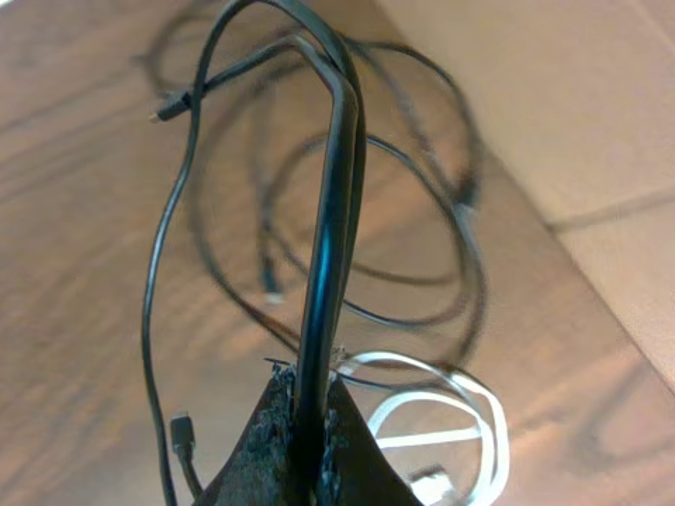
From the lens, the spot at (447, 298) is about 36.3 centimeters away.
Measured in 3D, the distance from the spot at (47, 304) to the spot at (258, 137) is 20.6 centimeters.
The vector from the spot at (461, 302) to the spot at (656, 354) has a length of 15.1 centimeters.
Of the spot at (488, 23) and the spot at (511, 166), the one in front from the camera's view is the spot at (488, 23).
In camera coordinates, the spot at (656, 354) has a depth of 36.8 centimeters.
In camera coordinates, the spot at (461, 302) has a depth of 36.4 centimeters.
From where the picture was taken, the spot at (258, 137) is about 36.1 centimeters away.
